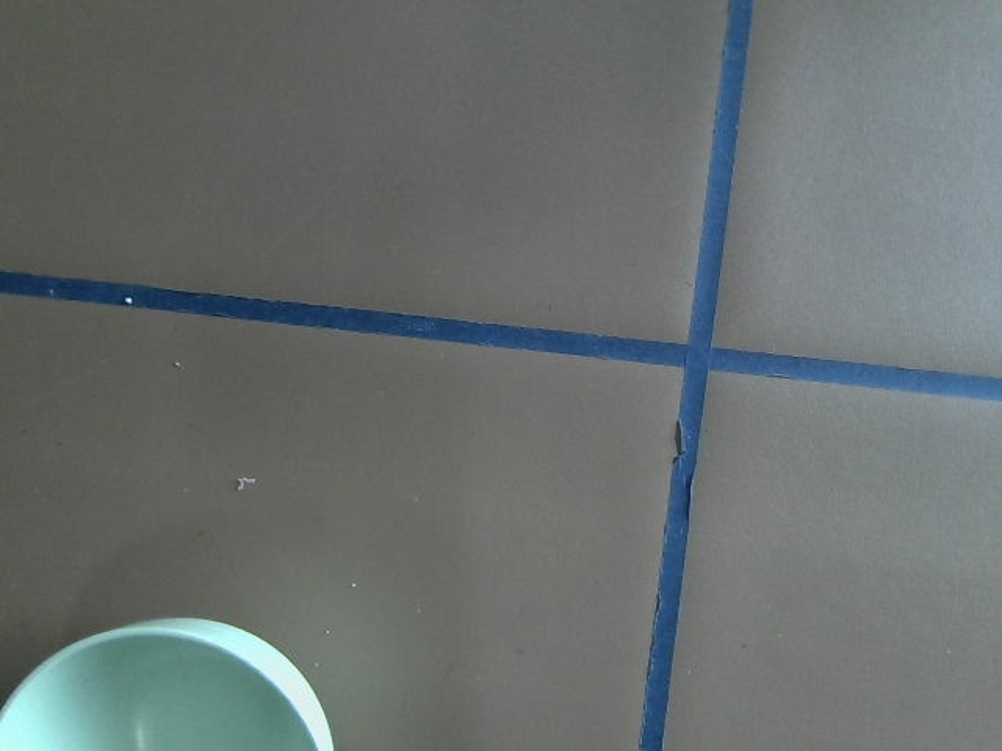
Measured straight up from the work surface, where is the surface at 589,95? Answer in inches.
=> It's 0.0 inches up.
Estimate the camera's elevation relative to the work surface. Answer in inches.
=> It's 12.4 inches up.
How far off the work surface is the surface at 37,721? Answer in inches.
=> Its height is 1.9 inches.
